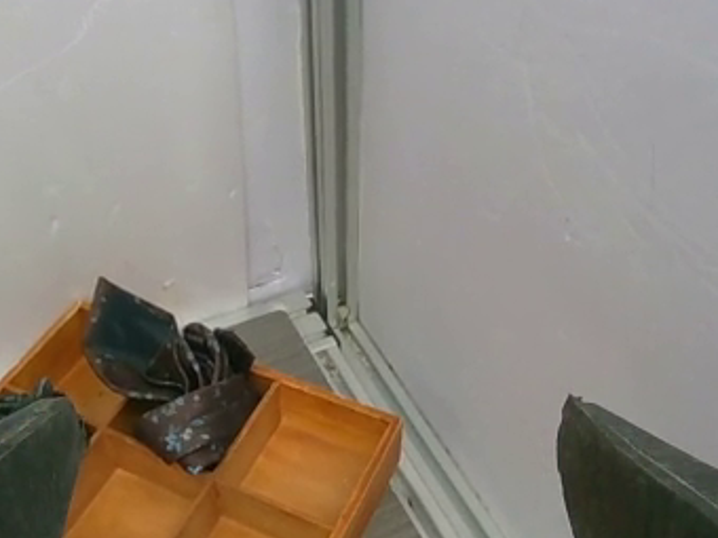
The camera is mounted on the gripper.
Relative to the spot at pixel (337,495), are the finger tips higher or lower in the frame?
higher
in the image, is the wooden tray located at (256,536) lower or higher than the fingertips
lower
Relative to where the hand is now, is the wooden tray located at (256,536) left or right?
left
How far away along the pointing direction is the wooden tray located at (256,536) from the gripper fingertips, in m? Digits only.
0.147
